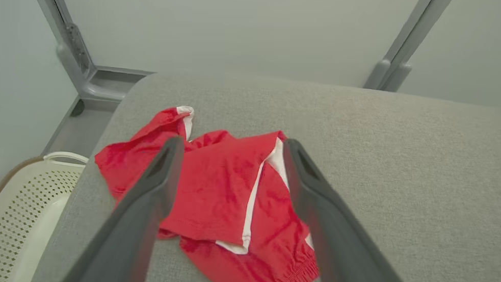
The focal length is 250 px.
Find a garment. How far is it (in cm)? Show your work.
Pixel: (214, 186)
Edge pixels: (181, 248), (272, 132)
Size in the image = √((272 − 181)² + (248 − 132)²) = 147 px
Actual size ≈ 16.4 cm
Distance from the camera = focal length × actual size ÷ size in the image = 250 × 16.4 ÷ 147 = 27.9 cm
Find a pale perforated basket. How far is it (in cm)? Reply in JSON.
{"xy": [11, 227], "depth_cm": 53.4}
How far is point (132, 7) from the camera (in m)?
0.703
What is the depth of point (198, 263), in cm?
24.4
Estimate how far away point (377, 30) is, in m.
0.680
